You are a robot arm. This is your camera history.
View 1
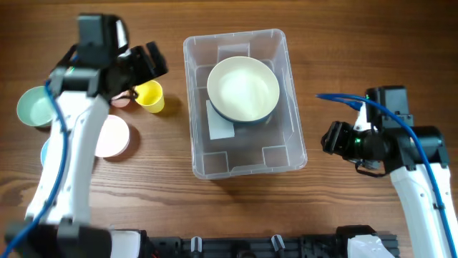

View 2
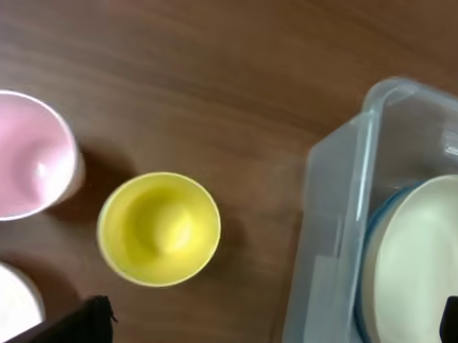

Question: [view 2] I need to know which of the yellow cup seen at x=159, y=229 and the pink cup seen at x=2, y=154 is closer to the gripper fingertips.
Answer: yellow cup

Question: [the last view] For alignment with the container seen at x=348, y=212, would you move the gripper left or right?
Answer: right

